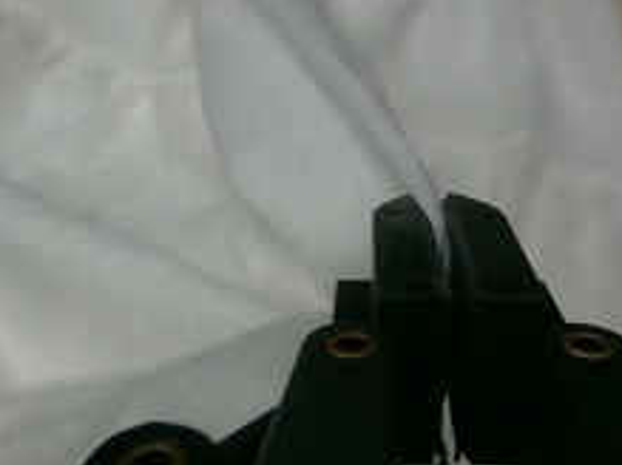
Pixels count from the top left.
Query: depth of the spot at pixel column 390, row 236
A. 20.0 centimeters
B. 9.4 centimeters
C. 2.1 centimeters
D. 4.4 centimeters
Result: B
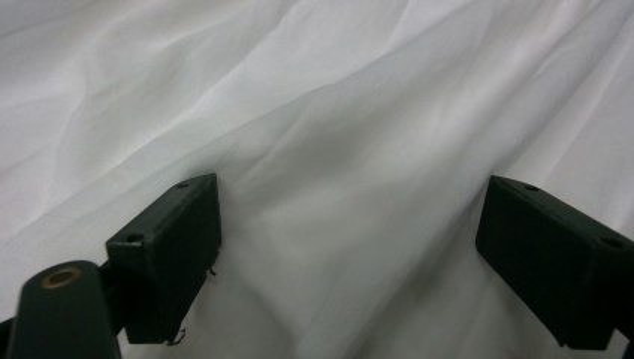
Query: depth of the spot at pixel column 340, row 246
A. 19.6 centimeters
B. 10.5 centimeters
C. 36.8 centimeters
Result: B
